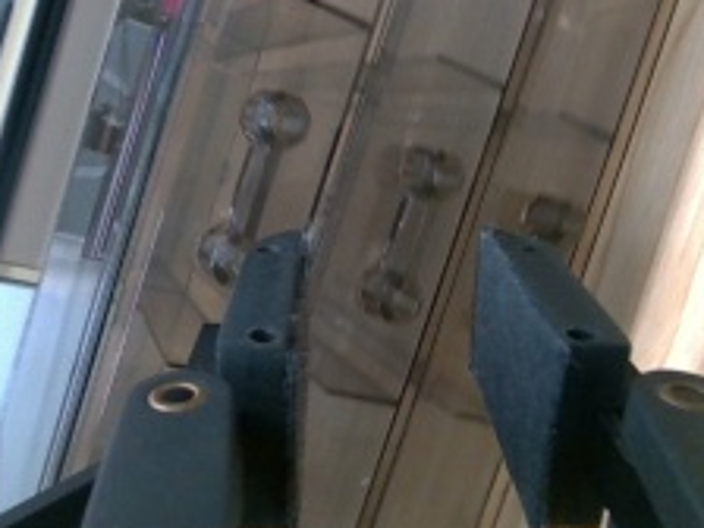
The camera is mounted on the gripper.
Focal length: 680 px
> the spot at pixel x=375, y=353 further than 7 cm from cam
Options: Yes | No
Yes
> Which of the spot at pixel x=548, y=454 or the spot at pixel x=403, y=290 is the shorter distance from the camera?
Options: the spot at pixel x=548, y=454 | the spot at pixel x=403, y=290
the spot at pixel x=548, y=454
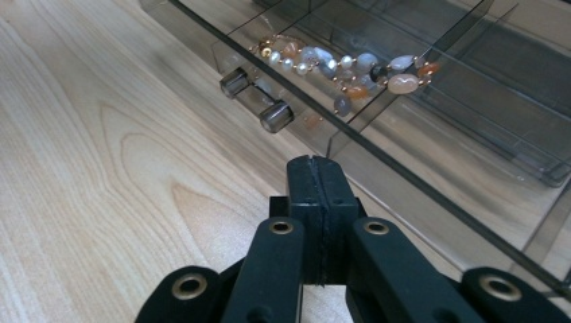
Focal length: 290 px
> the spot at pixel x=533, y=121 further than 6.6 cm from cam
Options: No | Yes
Yes
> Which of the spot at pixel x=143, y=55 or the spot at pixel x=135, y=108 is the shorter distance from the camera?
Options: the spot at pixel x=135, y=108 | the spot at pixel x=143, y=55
the spot at pixel x=135, y=108
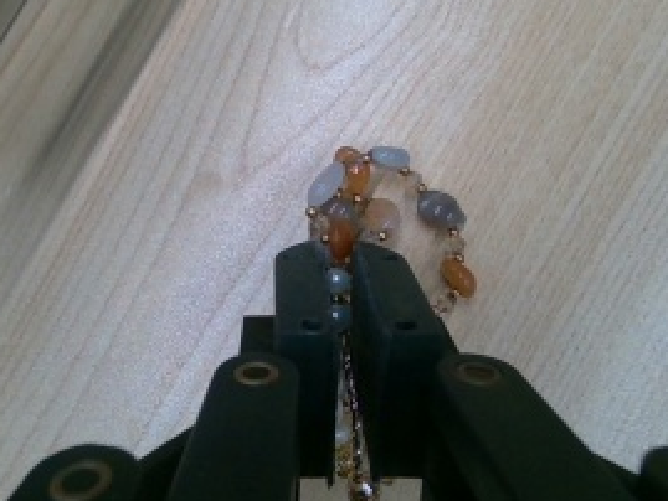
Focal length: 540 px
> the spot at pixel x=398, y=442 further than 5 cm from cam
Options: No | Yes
Yes
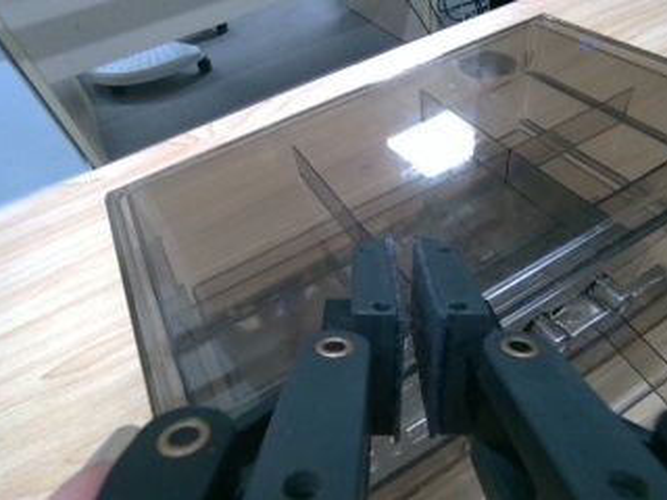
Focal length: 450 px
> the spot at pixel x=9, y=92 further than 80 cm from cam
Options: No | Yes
Yes
